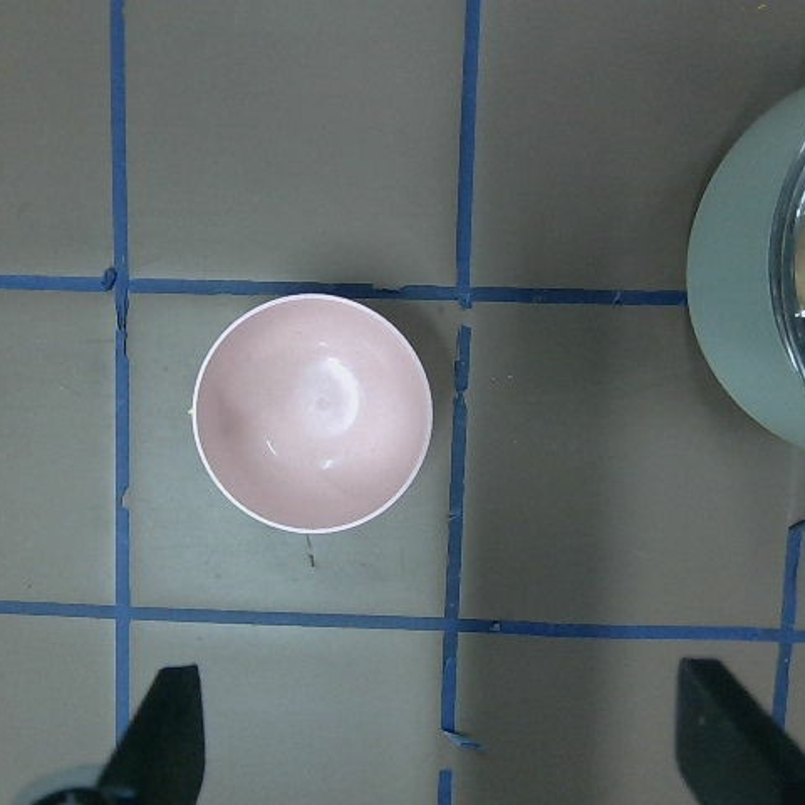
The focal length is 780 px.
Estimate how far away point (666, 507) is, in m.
0.55
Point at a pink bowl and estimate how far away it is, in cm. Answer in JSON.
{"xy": [311, 393], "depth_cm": 53.9}
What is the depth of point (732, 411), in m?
0.54
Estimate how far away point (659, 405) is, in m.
0.54
